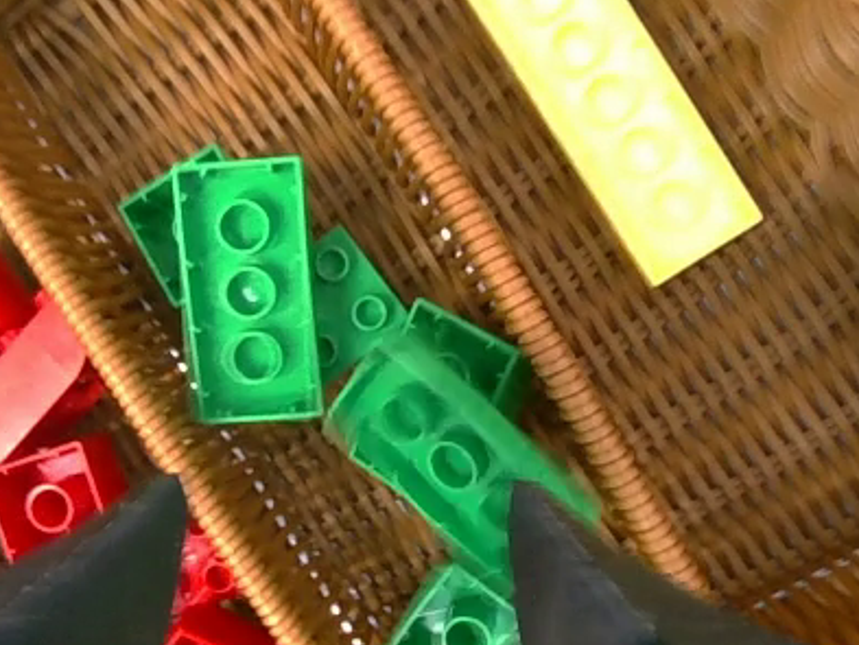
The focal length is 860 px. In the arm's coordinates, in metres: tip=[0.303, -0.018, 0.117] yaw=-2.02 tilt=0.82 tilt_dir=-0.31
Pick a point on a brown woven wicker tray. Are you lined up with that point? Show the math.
Brown woven wicker tray: at (809, 420)
Spot straight below the gripper: (393, 451)
Error right in the picture: about 0.109 m
Error up in the picture: about 0.005 m
Picture right, in the arm's axes = (cos(yaw), sin(yaw)) = (cos(-2.02), sin(-2.02)) = (-0.434, -0.901)
Picture up, in the arm's axes = (-sin(yaw), cos(yaw)) = (0.901, -0.434)
Move = error right * picture right + error up * picture up = 0.109 * (-0.434, -0.901) + 0.005 * (0.901, -0.434) = (-0.043, -0.100) m
New position = tip + move = (0.303, -0.018) + (-0.043, -0.100) = (0.260, -0.118) m
Distance to move = sqrt((-0.043)^2 + (-0.100)^2) = 0.109 m
Lined up (within 0.02 m)? 0.109 >= 0.02, so no
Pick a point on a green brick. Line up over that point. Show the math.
Green brick: at (241, 221)
Spot straight below the gripper: (393, 451)
Error right in the picture: about -0.037 m
Error up in the picture: about 0.056 m
Picture right, in the arm's axes = (cos(yaw), sin(yaw)) = (cos(-2.02), sin(-2.02)) = (-0.434, -0.901)
Picture up, in the arm's axes = (-sin(yaw), cos(yaw)) = (0.901, -0.434)
Move = error right * picture right + error up * picture up = -0.037 * (-0.434, -0.901) + 0.056 * (0.901, -0.434) = (0.067, 0.009) m
New position = tip + move = (0.303, -0.018) + (0.067, 0.009) = (0.370, -0.009) m
Distance to move = sqrt(0.067^2 + 0.009^2) = 0.068 m
Lined up to begin with (within 0.02 m)? 0.068 >= 0.02, so no
